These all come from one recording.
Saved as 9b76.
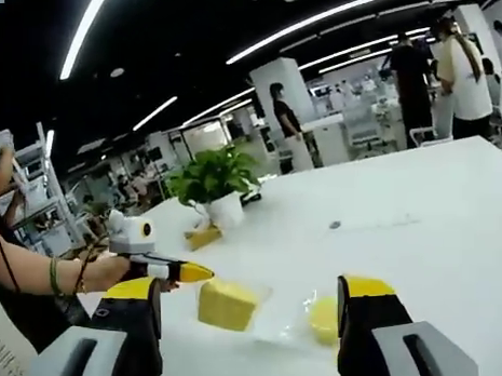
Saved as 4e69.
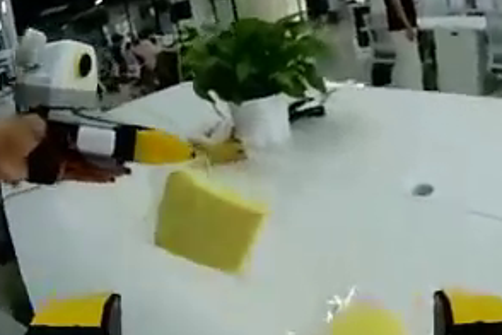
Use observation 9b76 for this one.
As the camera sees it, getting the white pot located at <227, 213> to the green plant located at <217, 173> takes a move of 32 millimetres left, 156 millimetres up and 42 millimetres back.
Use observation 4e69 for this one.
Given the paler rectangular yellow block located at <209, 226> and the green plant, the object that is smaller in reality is the paler rectangular yellow block.
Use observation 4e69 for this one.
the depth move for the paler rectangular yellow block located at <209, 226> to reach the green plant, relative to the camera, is farther
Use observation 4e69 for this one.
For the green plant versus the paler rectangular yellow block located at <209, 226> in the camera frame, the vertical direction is up.
